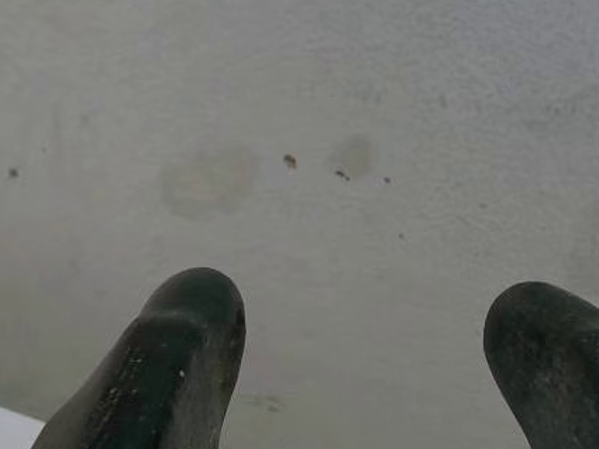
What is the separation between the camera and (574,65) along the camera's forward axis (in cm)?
27.0

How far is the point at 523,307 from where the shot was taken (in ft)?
0.31

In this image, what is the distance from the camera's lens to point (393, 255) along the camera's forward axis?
34.2cm

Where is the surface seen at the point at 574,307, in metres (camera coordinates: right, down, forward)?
(0.042, 0.013, 0.086)

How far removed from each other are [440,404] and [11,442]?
269 millimetres

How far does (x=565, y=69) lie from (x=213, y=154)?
207 millimetres

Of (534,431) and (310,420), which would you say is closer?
(534,431)

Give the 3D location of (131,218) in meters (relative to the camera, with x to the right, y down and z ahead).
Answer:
(-0.118, -0.003, 0.414)

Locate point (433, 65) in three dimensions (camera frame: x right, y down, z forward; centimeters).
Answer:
(6.9, -8.1, 29.7)

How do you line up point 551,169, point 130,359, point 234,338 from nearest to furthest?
point 130,359 → point 234,338 → point 551,169

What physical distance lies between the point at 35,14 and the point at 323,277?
0.25 metres

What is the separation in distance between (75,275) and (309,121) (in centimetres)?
24.0

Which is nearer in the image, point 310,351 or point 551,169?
point 551,169

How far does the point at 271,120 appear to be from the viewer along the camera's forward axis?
0.34m

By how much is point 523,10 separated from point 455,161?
0.08 m

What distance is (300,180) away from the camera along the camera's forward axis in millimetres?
350

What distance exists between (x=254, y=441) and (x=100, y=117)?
0.26m

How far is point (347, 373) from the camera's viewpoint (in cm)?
38.6

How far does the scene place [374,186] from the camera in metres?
0.33

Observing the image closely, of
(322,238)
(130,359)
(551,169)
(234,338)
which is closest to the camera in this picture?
(130,359)

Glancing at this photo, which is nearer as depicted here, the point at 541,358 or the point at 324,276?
the point at 541,358

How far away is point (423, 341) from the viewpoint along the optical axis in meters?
0.35

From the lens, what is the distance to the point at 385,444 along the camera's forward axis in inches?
15.52
